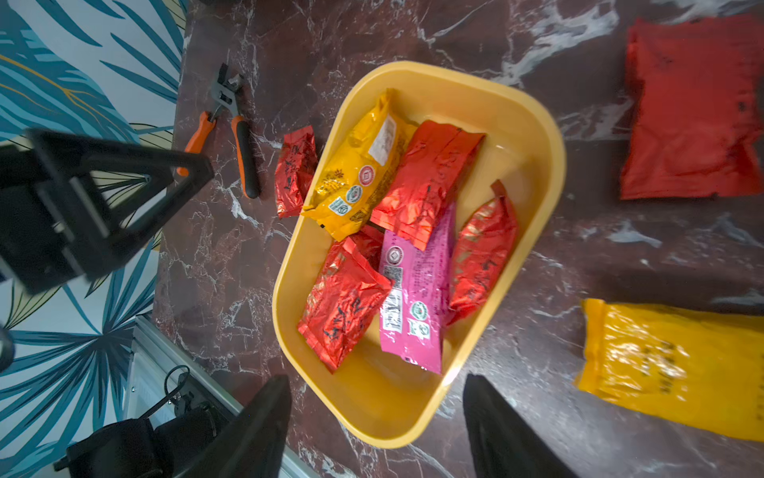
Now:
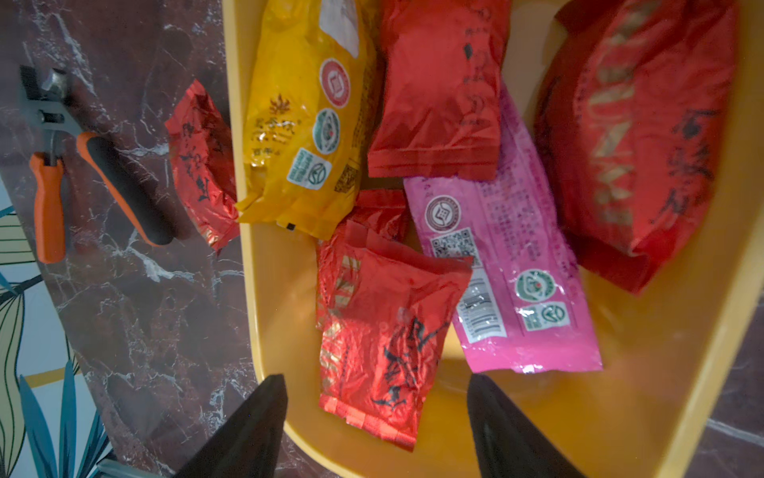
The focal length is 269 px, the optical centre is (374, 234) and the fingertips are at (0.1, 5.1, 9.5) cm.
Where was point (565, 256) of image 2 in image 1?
[439, 303]
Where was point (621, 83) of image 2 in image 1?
[475, 235]
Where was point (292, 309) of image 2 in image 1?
[305, 269]
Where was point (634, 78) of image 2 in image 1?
[480, 236]
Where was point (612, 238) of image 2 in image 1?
[449, 299]
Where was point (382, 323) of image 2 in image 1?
[342, 292]
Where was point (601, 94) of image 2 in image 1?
[468, 235]
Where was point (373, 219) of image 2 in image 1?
[366, 241]
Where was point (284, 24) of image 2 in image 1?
[355, 143]
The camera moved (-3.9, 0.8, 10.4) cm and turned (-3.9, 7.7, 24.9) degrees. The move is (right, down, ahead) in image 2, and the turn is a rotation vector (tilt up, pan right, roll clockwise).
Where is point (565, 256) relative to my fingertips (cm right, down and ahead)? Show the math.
Same point in image 1: (439, 303)
Lens distortion: small
With the camera's turn undone = (439, 303) rotated by (3.9, -7.7, -24.9) degrees = (420, 258)
Shift in x = 420 - 565 = -145 px
Pixels from centre = 420 - 374 = 46 px
Depth = (focal length · move right - pixels from centre · move ahead) / shift = (269 · (-3.9) - 46 · 10.4) / (-145) = (-1049.1 - 478.4) / (-145) = -1527.5 / (-145) = 10.5 cm
Right of the camera = (x - centre x) · depth / focal length = (565 - 374) · 10.5 / 269 = 7.5 cm
Down from the camera = (y - centre y) · depth / focal length = (256 - 234) · 10.5 / 269 = 0.9 cm
From the fingertips = (right, down, depth) - fingertips = (7.5, 0.9, 10.5) - (0.1, 5.1, 9.5) = (7.4, -4.2, 1.0) cm
Would the fingertips close on that exact spot? no
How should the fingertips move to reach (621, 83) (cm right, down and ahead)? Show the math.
Same point in image 1: (475, 235)
Lens distortion: small
With the camera's turn undone = (475, 235) rotated by (3.9, -7.7, -24.9) degrees = (425, 184)
Shift in x = 425 - 621 = -196 px
Pixels from centre = 425 - 374 = 51 px
Depth = (focal length · move right - pixels from centre · move ahead) / shift = (269 · (-3.9) - 51 · 10.4) / (-196) = (-1049.1 - 530.4) / (-196) = -1579.5 / (-196) = 8.1 cm
Right of the camera ≈ 7.4 cm
Down from the camera ≈ -4.2 cm
From the fingertips = (right, down, depth) - fingertips = (7.4, -4.2, 8.1) - (0.1, 5.1, 9.5) = (7.3, -9.3, -1.4) cm
Would the fingertips close on that exact spot? no
